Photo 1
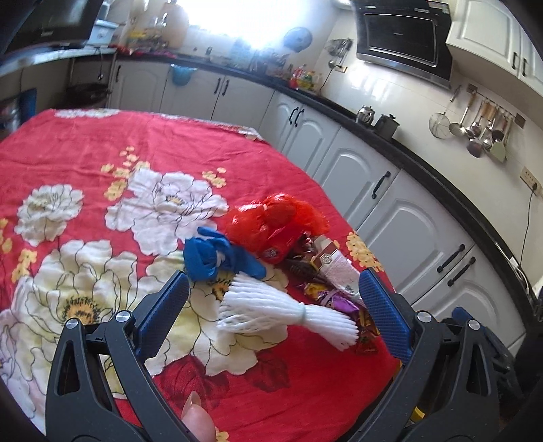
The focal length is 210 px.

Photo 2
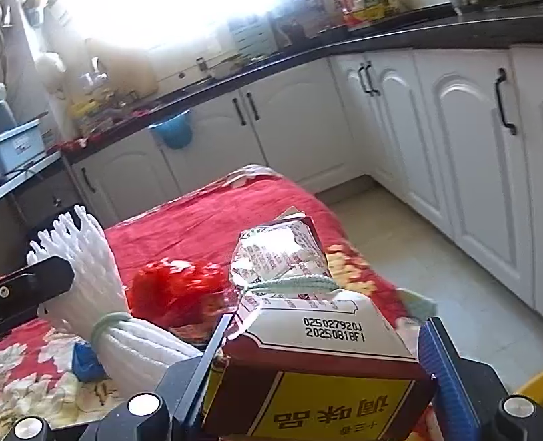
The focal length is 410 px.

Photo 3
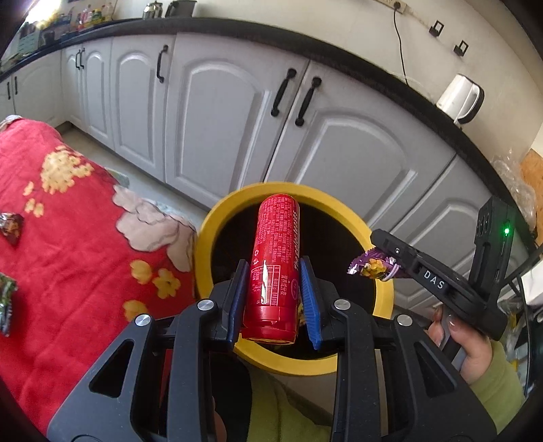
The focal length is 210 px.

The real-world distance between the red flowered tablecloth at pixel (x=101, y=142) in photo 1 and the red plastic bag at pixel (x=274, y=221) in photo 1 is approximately 371mm.
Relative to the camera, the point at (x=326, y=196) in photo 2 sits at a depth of 1942mm.
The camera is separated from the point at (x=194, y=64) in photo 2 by 2172mm.
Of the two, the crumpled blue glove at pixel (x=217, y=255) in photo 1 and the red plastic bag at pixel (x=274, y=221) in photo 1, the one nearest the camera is the crumpled blue glove.
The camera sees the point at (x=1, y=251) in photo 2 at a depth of 1518mm.
